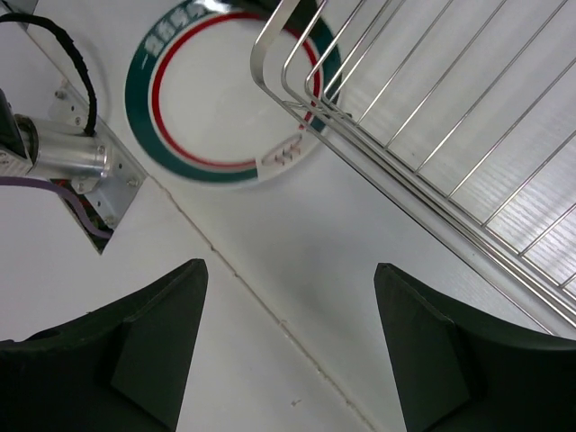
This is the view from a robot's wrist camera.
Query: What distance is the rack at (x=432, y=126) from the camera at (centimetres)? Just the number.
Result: 27.7
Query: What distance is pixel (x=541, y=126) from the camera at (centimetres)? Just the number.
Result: 24.6
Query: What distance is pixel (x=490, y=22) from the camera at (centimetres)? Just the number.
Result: 25.8
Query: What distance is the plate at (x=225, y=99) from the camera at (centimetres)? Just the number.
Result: 35.7
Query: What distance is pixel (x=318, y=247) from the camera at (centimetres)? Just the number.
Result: 32.0
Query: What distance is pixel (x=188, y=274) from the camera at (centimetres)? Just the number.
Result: 12.7
